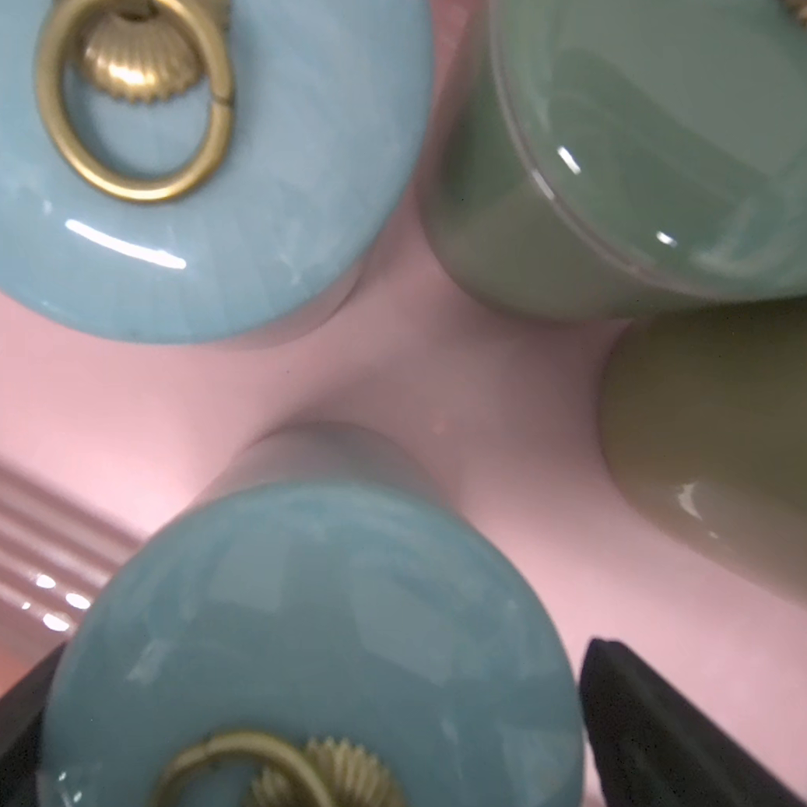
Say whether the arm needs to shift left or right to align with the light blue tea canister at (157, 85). left
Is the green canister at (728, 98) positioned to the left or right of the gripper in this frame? right
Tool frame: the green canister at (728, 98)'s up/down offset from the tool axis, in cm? up by 8.7
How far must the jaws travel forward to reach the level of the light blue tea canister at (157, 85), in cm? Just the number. 1.0
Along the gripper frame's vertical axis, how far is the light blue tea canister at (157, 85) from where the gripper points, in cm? up by 8.8
